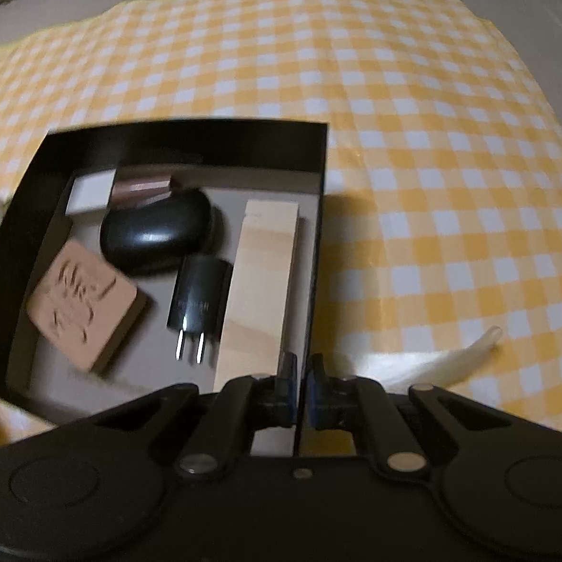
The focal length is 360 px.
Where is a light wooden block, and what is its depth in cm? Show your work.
Location: (256, 305)
Edge pixels: (229, 293), (286, 301)
Apparent size = √((286 − 229)² + (301 − 293)²) = 58 px
Actual size ≈ 3.2 cm
Depth = focal length × actual size / apparent size = 360 × 3.2 / 58 = 19.9 cm
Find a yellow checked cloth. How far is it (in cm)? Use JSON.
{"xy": [465, 219], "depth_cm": 22.9}
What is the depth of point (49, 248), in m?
0.20
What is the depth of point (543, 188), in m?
0.24
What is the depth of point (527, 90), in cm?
29.5
